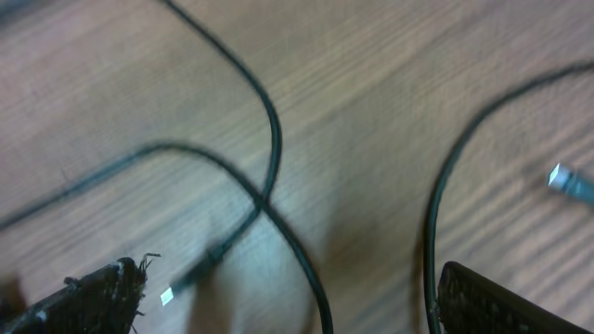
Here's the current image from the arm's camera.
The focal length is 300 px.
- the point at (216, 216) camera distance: 153 millimeters
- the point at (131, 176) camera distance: 160 millimeters
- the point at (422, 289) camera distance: 141 millimeters
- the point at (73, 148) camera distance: 166 millimeters
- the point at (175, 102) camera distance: 171 millimeters
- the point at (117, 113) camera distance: 170 millimeters
